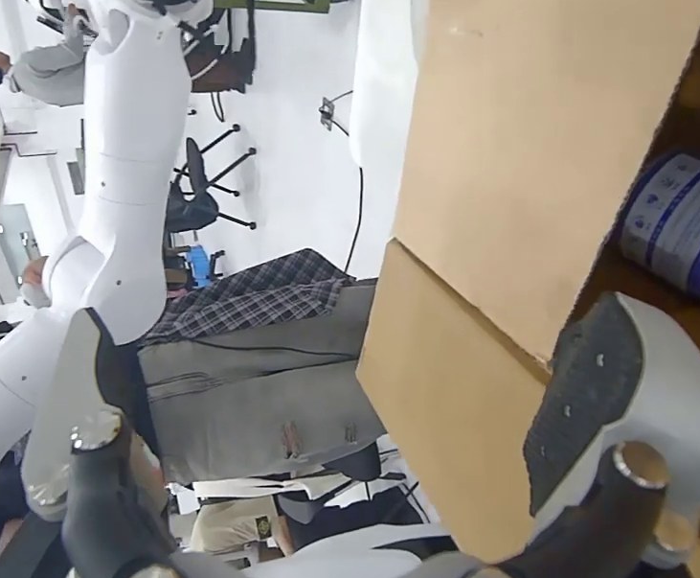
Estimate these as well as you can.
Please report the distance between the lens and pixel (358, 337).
The camera sees pixel (358, 337) at a depth of 87.7 centimeters.
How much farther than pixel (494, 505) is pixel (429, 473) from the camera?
Taking pixel (494, 505) as the reference, pixel (429, 473) is farther away by 4.8 centimeters.
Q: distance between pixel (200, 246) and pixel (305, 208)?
The vector from pixel (200, 246) to pixel (305, 208) has a length of 185.1 centimeters.
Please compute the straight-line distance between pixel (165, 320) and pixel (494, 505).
distance from pixel (165, 320) to pixel (494, 505) is roughly 72.5 centimeters
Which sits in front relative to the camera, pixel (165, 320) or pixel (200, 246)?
In this photo, of pixel (165, 320) and pixel (200, 246), the one closer to the camera is pixel (165, 320).
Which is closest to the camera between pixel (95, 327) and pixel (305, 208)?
Out of pixel (95, 327) and pixel (305, 208), closest to the camera is pixel (95, 327).
